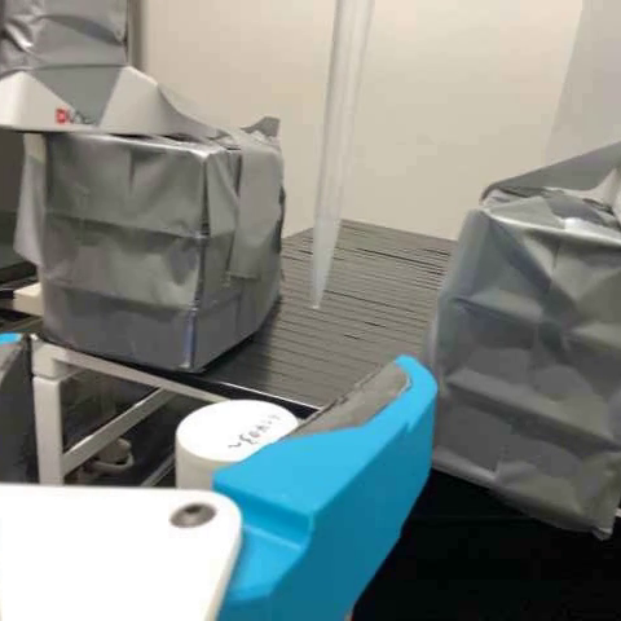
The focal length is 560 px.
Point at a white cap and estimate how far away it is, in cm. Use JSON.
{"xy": [236, 441], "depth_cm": 17.8}
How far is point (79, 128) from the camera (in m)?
0.27
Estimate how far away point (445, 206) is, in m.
0.78
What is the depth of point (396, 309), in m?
0.45
